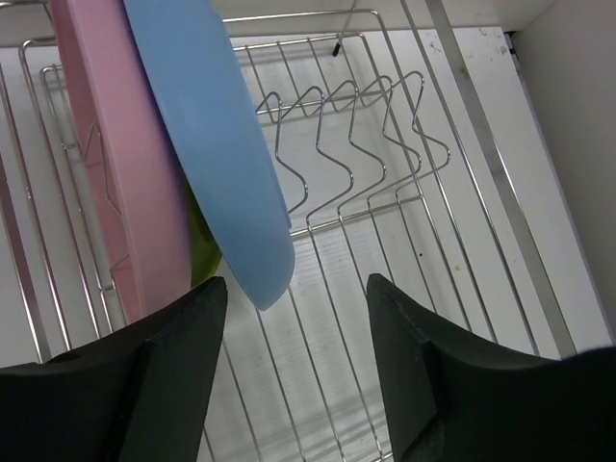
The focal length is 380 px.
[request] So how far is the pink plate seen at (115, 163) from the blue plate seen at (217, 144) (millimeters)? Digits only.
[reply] 32
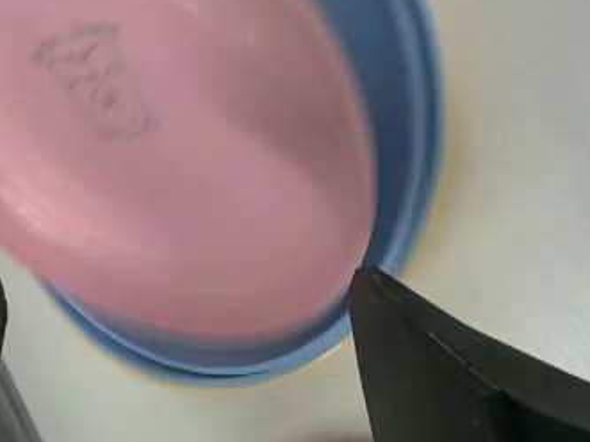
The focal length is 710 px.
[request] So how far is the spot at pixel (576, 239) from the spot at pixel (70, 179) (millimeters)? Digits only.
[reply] 168
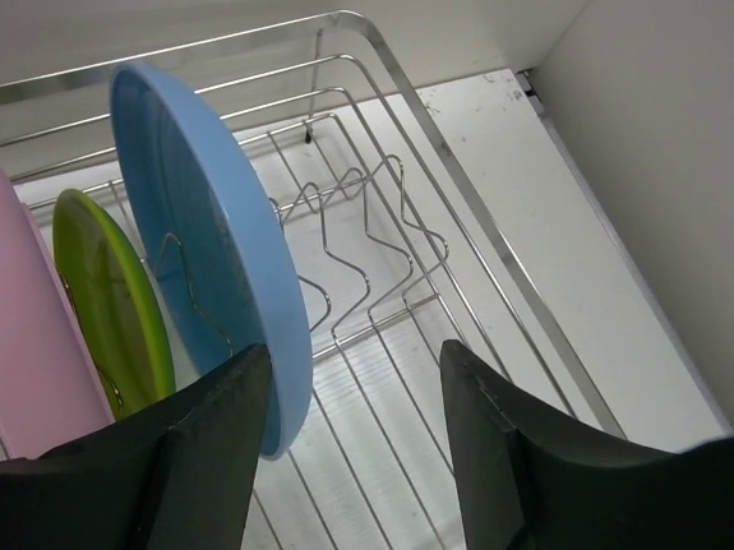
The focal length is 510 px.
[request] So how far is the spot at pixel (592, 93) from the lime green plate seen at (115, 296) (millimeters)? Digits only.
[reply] 460
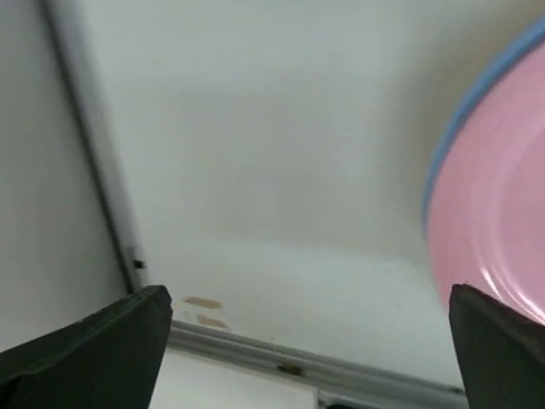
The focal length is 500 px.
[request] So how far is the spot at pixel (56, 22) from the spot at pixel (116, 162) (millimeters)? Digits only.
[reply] 87
